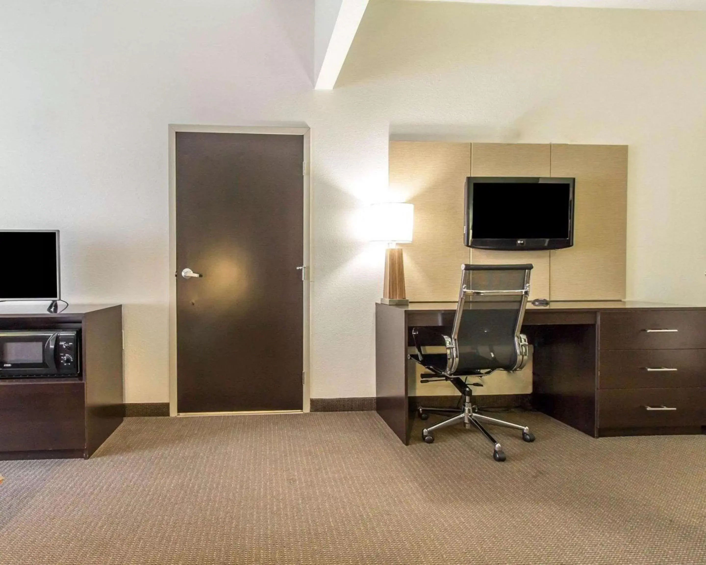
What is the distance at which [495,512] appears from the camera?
232 cm

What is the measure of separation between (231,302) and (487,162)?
2046 mm

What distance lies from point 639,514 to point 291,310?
2417 millimetres

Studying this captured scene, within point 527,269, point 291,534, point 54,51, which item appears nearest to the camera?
point 291,534

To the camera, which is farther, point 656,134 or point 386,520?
point 656,134

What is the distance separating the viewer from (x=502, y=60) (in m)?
4.00

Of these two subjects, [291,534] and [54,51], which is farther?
[54,51]

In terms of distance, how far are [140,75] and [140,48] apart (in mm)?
177

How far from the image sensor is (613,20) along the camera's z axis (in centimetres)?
405

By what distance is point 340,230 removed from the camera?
12.9ft

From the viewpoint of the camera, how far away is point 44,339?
3045 mm

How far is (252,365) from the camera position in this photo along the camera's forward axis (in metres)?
3.90

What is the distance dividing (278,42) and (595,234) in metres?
2.61

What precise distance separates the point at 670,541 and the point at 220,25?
3.81 metres

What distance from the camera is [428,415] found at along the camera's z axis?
3.85m

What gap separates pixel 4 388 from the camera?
3.01 meters

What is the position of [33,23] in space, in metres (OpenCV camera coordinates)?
(-2.09, -1.69, 3.64)

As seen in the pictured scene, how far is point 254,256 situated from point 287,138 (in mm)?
853

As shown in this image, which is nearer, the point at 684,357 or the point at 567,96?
the point at 684,357

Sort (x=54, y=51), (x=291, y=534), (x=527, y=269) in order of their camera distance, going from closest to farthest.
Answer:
(x=291, y=534) → (x=527, y=269) → (x=54, y=51)

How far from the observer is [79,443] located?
303cm

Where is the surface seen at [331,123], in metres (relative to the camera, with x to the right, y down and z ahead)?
(-0.15, -1.11, 3.91)

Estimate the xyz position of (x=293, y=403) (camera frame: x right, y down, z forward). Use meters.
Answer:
(-0.42, 0.86, 3.94)
